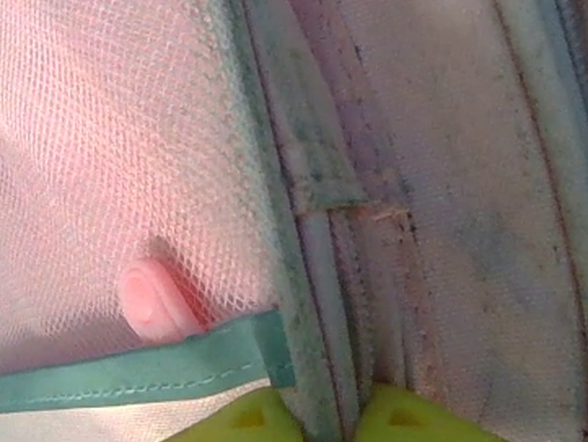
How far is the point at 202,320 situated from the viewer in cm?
9.9

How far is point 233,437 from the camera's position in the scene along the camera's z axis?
7.6cm

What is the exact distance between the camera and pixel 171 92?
0.10 meters

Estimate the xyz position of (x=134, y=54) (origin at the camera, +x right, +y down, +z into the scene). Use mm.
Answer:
(-25, -26, 100)

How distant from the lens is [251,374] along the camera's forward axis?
0.09 m

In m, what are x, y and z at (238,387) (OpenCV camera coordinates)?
(-0.008, 0.024, 0.093)

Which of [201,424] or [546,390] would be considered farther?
[546,390]

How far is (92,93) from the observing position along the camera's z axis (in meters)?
0.11

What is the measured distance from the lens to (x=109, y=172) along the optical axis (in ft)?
0.37

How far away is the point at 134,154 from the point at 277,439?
0.05m

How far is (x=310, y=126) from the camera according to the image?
3.48 inches

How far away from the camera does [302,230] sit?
8.6 centimetres

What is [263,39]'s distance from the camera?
8.8 cm

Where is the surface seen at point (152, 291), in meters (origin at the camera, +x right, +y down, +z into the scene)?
(-0.023, 0.011, 0.104)

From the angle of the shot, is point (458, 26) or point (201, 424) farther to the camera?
point (458, 26)

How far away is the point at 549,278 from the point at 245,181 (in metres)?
0.05

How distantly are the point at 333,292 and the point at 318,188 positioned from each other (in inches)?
0.55

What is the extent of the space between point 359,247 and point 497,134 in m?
0.03

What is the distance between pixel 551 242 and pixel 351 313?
36 millimetres
